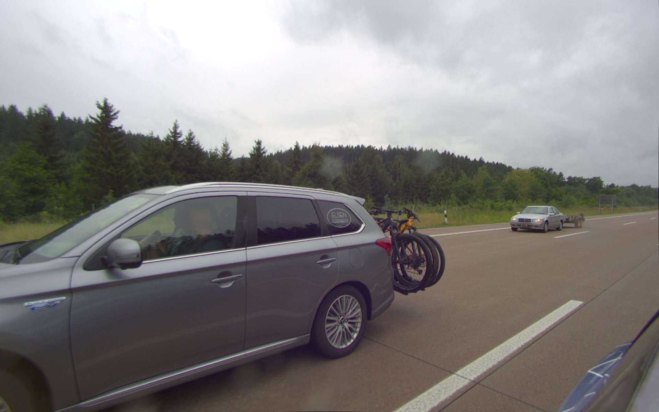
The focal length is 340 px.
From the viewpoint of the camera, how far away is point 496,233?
1645 centimetres

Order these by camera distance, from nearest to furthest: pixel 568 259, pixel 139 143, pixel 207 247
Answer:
pixel 207 247 < pixel 568 259 < pixel 139 143

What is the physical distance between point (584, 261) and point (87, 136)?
4307 centimetres

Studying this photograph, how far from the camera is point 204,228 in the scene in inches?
159

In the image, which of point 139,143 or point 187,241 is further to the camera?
point 139,143

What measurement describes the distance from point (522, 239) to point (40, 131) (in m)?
44.8

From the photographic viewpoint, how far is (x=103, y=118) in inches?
1439

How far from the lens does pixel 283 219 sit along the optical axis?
339 cm

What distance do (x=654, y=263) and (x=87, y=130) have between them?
44.2 m

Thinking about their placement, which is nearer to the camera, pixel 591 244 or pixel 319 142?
pixel 591 244

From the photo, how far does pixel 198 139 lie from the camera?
52.2 m

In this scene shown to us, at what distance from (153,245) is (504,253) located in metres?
9.87

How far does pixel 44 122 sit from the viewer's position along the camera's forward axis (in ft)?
119

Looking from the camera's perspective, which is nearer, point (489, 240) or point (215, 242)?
point (215, 242)

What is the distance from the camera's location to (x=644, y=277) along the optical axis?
6.88 metres

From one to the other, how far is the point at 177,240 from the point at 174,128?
173ft

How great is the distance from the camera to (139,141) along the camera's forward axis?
44.0m

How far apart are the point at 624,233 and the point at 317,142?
38.4 meters

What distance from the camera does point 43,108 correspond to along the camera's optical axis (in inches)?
1446

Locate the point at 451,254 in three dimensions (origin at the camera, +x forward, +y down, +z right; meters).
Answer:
(9.77, 1.45, 3.61)

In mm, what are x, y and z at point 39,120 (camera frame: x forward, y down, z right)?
(36903, -8503, -30879)

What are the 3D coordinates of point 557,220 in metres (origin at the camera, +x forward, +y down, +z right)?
(19.11, 0.98, 13.03)

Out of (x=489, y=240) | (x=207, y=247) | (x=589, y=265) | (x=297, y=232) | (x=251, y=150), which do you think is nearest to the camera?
(x=297, y=232)
